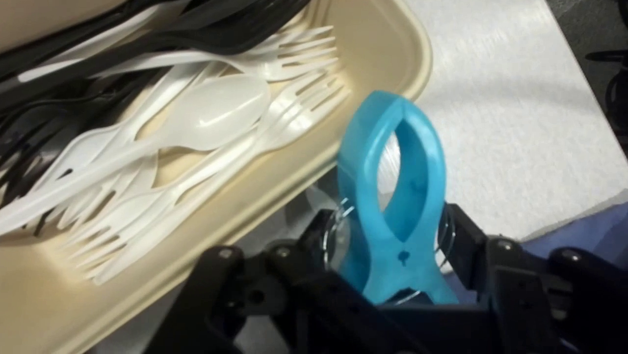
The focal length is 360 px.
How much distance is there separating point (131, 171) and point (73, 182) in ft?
0.072

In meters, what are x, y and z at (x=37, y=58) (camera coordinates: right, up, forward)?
(-0.125, 0.054, 0.162)

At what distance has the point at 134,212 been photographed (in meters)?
0.158

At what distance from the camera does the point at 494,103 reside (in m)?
0.197

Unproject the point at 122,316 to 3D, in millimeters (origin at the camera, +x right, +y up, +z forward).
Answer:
(-69, -50, 130)

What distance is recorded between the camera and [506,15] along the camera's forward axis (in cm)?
20.4

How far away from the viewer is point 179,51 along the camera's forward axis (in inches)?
6.51

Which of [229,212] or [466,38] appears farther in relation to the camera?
[466,38]

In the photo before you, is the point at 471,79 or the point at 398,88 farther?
the point at 471,79

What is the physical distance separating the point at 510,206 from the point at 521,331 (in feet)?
0.425

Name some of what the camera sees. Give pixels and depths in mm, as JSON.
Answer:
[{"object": "tan tray", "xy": [393, 44], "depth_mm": 145}, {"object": "blue clip", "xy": [368, 197], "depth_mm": 115}, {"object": "white spoon", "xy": [221, 110], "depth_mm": 166}]

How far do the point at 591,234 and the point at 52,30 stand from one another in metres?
0.286

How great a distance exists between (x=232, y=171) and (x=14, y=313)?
0.327ft

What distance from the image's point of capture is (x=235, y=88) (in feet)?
0.546

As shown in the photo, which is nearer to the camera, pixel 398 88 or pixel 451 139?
pixel 398 88

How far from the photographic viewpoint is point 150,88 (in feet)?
0.555

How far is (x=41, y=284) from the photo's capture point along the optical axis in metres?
0.157

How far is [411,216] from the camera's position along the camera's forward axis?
12.7cm
